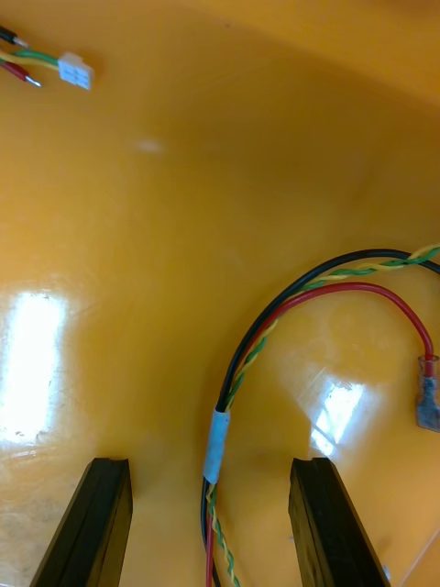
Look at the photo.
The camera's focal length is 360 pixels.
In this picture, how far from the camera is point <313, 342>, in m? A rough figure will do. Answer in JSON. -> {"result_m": 0.09}
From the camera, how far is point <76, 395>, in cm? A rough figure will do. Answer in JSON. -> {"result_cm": 9}
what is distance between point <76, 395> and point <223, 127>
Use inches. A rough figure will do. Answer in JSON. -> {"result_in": 3}
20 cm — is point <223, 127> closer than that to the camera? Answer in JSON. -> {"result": true}
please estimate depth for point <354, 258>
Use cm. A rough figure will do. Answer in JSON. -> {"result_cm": 9}
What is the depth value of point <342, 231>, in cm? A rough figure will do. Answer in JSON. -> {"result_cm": 9}
